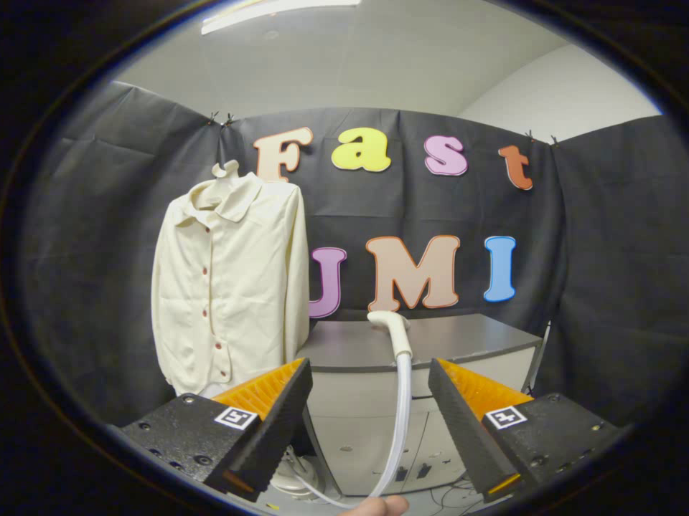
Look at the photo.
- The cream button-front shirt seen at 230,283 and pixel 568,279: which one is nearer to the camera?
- The cream button-front shirt seen at 230,283 is nearer the lens.
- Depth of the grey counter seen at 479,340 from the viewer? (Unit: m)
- The camera is 0.412 m from the grey counter seen at 479,340.
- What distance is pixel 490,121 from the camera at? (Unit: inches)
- Estimated at 46.5 in.
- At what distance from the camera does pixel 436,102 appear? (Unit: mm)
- Close to 1422 mm.
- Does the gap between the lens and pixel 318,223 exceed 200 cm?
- No
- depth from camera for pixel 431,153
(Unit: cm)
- 82.2 cm or so.
